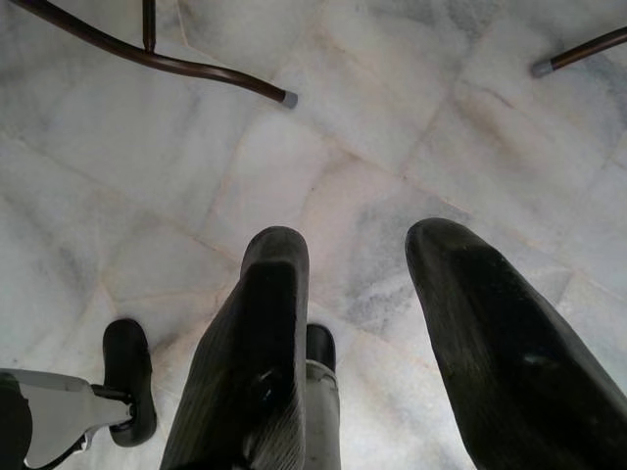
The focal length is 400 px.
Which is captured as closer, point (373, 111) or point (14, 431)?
point (14, 431)

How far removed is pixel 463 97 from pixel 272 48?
0.349 meters

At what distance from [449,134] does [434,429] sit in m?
0.480

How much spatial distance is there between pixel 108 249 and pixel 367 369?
48.2 cm

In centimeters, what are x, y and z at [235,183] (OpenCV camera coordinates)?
(-13.5, -8.4, 67.8)

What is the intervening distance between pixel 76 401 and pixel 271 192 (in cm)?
39.8

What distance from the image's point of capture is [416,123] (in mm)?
677

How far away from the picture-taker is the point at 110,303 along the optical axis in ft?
2.177

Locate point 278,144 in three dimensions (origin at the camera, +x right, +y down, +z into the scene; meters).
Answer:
(-0.062, -0.152, 0.684)

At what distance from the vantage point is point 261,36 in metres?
0.713

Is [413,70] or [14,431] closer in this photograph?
[14,431]

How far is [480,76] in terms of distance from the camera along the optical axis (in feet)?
2.249

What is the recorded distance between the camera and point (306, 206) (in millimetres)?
667

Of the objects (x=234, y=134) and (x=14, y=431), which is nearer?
(x=14, y=431)

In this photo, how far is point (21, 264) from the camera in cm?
68.4

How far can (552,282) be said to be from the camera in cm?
63.9

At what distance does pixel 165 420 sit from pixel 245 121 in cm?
51.6

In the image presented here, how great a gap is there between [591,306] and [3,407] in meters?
0.772

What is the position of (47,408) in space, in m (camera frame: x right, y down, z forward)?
(-0.263, 0.174, 0.387)

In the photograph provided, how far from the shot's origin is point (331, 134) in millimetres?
681

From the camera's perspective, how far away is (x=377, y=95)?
687 millimetres
